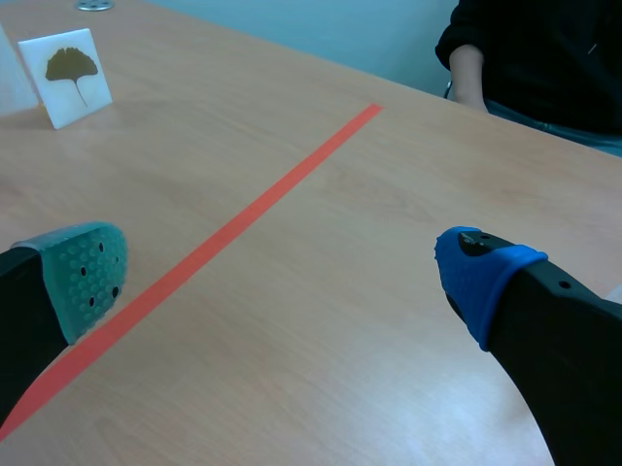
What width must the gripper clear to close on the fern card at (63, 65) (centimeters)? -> The span of the fern card at (63, 65) from edge to edge is 8.4 centimeters.
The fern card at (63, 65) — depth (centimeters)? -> The z-distance from the camera to the fern card at (63, 65) is 45.3 centimeters.
